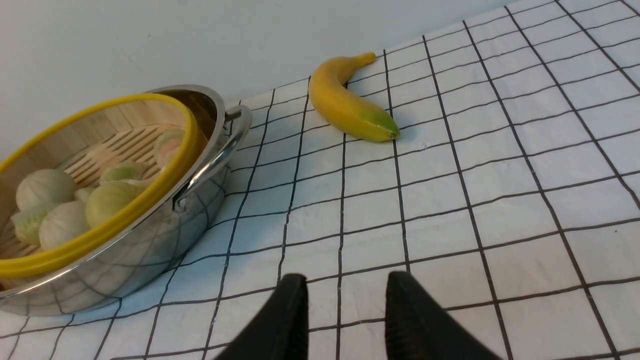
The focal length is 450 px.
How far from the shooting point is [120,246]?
324mm

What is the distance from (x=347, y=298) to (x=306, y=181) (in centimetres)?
14.1

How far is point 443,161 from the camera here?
370 mm

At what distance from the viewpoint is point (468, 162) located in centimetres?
35.8

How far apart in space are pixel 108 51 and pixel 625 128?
54.9 centimetres

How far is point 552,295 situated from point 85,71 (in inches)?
22.61

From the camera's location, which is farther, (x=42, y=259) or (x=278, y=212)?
(x=278, y=212)

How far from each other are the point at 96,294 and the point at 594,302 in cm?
33.2

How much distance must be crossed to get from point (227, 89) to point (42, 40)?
22.2cm

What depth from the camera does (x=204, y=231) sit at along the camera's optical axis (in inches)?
16.09

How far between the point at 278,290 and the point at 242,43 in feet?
1.644

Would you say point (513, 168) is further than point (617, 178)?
Yes

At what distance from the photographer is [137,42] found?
1.807 ft

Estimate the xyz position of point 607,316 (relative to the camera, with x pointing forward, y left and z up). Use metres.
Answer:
(0.235, -0.144, -0.066)

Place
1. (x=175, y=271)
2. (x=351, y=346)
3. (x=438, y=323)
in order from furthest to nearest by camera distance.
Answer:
(x=175, y=271) → (x=351, y=346) → (x=438, y=323)

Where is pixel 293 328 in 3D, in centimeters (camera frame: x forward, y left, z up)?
(9.4, 0.7, -2.9)

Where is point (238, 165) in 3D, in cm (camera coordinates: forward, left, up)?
(47.6, 9.6, 2.4)

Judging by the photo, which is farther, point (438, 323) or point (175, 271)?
point (175, 271)

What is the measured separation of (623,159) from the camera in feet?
1.000

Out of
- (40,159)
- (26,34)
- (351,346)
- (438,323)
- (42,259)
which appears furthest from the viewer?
(26,34)

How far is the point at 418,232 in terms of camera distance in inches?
12.74

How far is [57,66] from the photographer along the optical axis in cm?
56.8

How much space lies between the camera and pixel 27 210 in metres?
0.406
